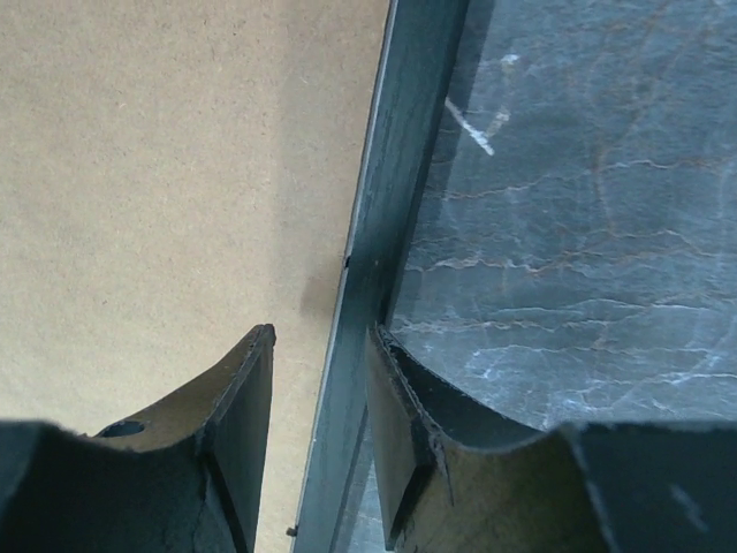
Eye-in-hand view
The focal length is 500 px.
Of the spot at column 616, row 58 and the spot at column 279, row 317, the lower depth value goes to the spot at column 616, row 58.
A string stretched from the spot at column 402, row 295 to the spot at column 595, row 118 would measure 7 cm.
Comparing the spot at column 256, row 204 and the spot at column 595, row 118, the more distant object is the spot at column 256, row 204.
